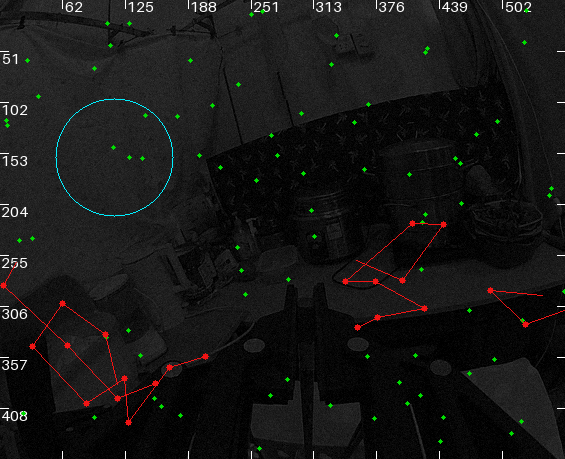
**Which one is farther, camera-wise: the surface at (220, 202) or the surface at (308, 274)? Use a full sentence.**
Out of the surface at (220, 202) and the surface at (308, 274), the one further from the camera is the surface at (220, 202).

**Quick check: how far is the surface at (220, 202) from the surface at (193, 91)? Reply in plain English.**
Straight-line distance, the surface at (220, 202) to the surface at (193, 91): 23.1 inches.

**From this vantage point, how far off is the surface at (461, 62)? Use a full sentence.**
Measured from the camera, the surface at (461, 62) is 31.1 inches away.

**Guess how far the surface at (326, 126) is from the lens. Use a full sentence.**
Relative to the camera, the surface at (326, 126) sits at a depth of 41.4 inches.

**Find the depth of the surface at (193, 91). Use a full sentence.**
The z-distance from the camera to the surface at (193, 91) is 43.7 inches.

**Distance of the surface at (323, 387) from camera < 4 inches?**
yes

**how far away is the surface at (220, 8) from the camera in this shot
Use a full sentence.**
Seen from the camera, the surface at (220, 8) lies at a depth of 37.0 inches.

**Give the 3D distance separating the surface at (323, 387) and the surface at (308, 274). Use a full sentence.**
The surface at (323, 387) and the surface at (308, 274) are 35.0 inches apart.

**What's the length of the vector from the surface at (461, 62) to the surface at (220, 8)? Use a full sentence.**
As the crow flies, the surface at (461, 62) to the surface at (220, 8) is 45.2 inches.

